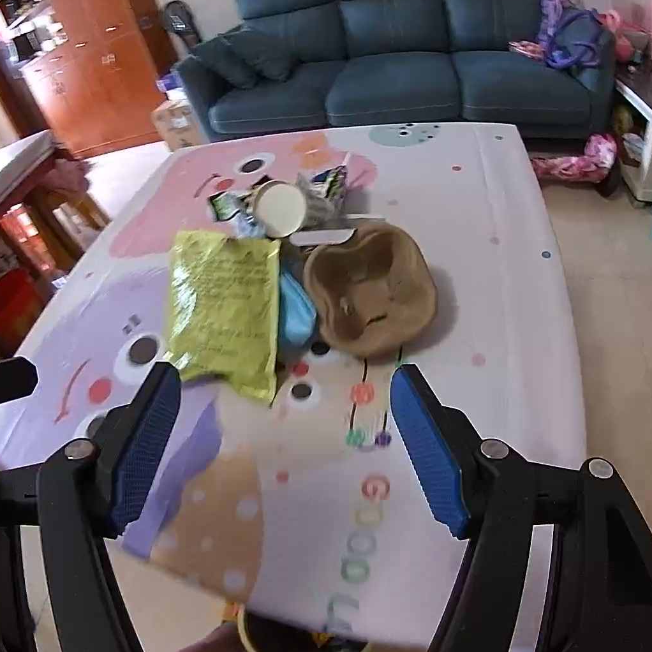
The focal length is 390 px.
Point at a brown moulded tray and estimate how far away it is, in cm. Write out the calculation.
Pixel: (371, 287)
Edges: (350, 238), (394, 351)
Apparent size = √((394 − 350)² + (351 − 238)²) = 121 px
Real size ≈ 11.8 cm
Distance = focal length × real size ÷ apparent size = 390 × 11.8 ÷ 121 = 38.0 cm
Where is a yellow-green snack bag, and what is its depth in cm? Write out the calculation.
Pixel: (222, 289)
Edges: (220, 375), (227, 236)
Apparent size = √((227 − 220)² + (375 − 236)²) = 139 px
Real size ≈ 14.0 cm
Distance = focal length × real size ÷ apparent size = 390 × 14.0 ÷ 139 = 39.3 cm
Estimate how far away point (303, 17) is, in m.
2.049
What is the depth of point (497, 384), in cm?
32.0
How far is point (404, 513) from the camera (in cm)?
26.7
